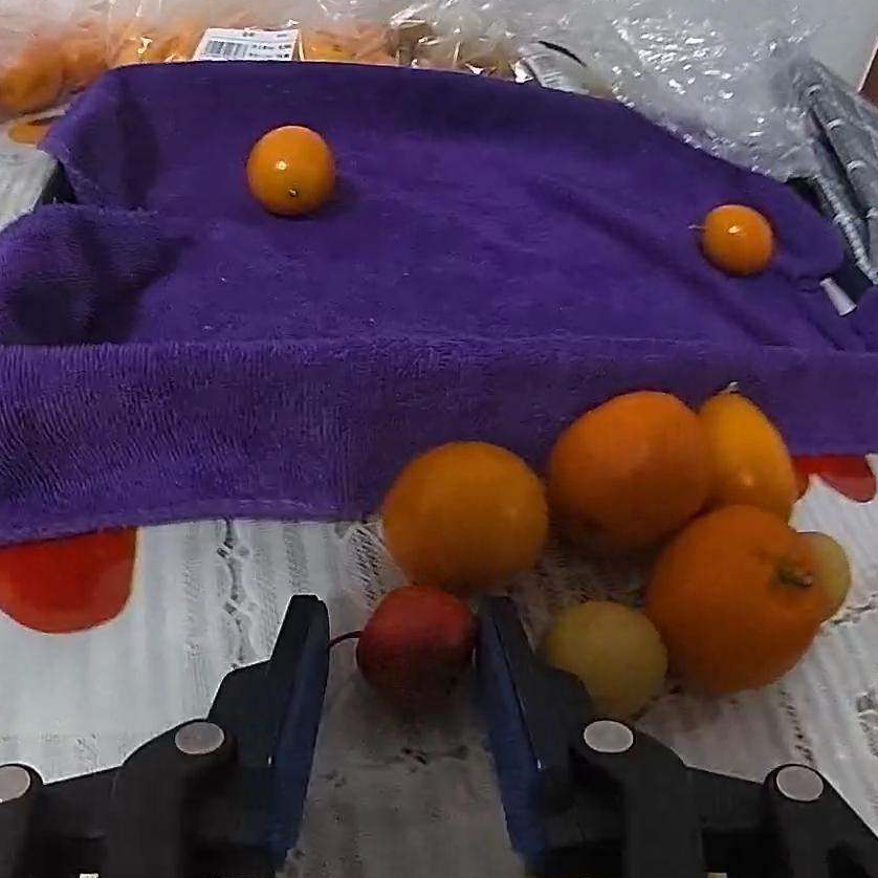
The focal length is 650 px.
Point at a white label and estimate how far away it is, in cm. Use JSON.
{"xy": [221, 43], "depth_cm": 29.5}
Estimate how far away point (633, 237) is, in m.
0.250
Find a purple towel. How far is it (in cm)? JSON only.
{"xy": [157, 351], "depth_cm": 12.1}
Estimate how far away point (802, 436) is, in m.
0.185
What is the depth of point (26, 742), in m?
0.100
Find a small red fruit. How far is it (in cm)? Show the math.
Location: (419, 634)
Endpoints: (370, 618), (461, 674)
Apparent span = sqrt((461 - 370)**2 + (674 - 618)**2) = 107 px
Physical span ~ 2.0 cm
Distance from the camera = focal length * physical span / apparent span = 650 * 2.0 / 107 = 12.1 cm
